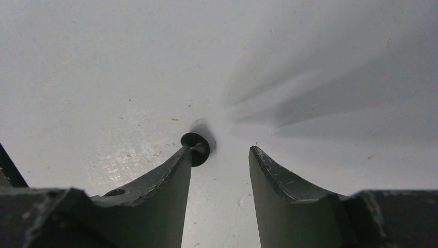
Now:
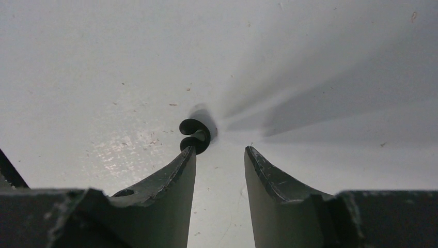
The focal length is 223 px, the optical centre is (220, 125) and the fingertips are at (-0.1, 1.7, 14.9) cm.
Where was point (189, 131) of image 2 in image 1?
[190, 144]
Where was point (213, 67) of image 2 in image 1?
[212, 86]
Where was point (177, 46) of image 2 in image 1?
[180, 67]
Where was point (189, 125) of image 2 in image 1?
[190, 139]
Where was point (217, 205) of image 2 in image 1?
[216, 216]
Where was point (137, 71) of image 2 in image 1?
[143, 88]
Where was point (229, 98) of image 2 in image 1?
[227, 113]
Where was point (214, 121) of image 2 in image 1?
[213, 134]
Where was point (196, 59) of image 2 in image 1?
[196, 78]
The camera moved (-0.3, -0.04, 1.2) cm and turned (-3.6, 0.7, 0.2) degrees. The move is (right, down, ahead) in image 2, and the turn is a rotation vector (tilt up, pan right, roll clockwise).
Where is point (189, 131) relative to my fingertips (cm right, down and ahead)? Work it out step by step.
Match in image 1: (190, 144)
Lens distortion: small
With the camera's turn undone = (190, 144) rotated by (3.6, -0.7, -0.2) degrees = (187, 130)
Shift in x = 187 − 189 = -2 px, too small to triangulate
Depth by eye ≈ 15.9 cm
Right of the camera = (x − centre x) × depth ÷ focal length = (189 − 220) × 15.9 ÷ 223 = -2.2 cm
Down from the camera = (y − centre y) × depth ÷ focal length = (131 − 125) × 15.9 ÷ 223 = 0.4 cm
Offset = (right, down, depth) − fingertips = (-2.2, 0.4, 15.9) − (-0.1, 1.7, 14.9) = (-2.1, -1.3, 1.0) cm
Between the fingers? no
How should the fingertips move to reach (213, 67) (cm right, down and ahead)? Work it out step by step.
Match in image 1: (212, 86)
Lens distortion: small
With the camera's turn undone = (212, 86) rotated by (3.6, -0.7, -0.2) degrees = (209, 71)
Shift in x = 209 − 213 = -4 px, too small to triangulate
Depth by eye ≈ 14.5 cm
Right of the camera = (x − centre x) × depth ÷ focal length = (213 − 220) × 14.5 ÷ 223 = -0.5 cm
Down from the camera = (y − centre y) × depth ÷ focal length = (67 − 125) × 14.5 ÷ 223 = -3.8 cm
Offset = (right, down, depth) − fingertips = (-0.5, -3.8, 14.5) − (-0.1, 1.7, 14.9) = (-0.4, -5.5, -0.4) cm
Between the fingers? no
